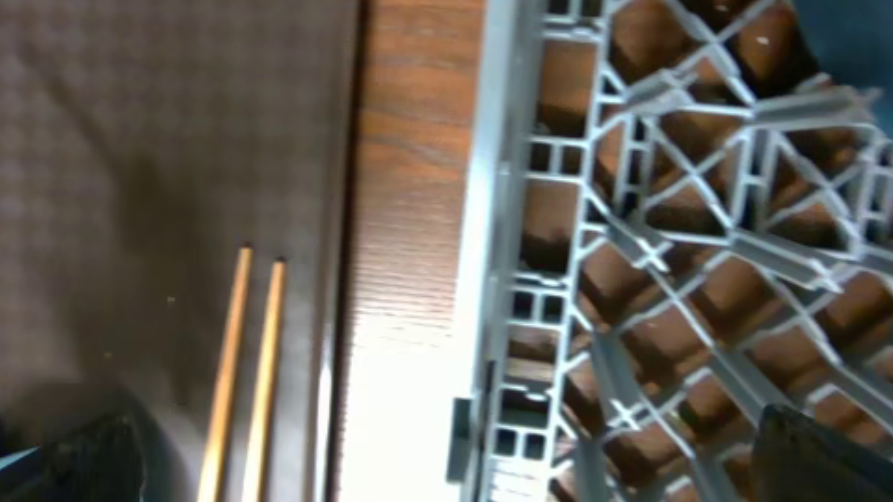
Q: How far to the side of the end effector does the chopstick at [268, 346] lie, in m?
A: 0.095 m to the left, more or less.
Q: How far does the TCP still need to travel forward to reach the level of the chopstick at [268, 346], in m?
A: The chopstick at [268, 346]: 0.184 m.
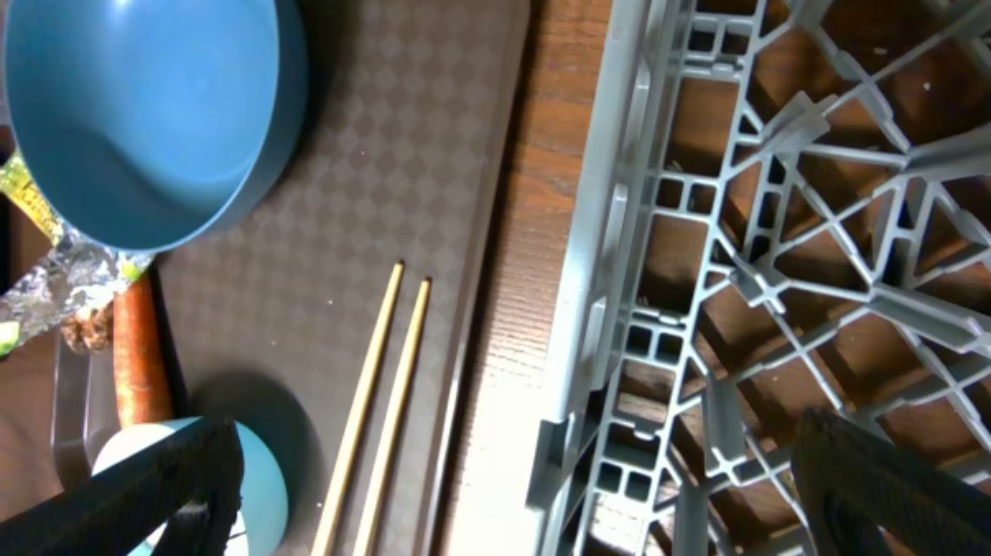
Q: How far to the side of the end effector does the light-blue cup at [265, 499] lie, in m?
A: 0.153 m to the left, more or less.
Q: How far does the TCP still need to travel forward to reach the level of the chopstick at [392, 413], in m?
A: The chopstick at [392, 413]: 0.163 m.
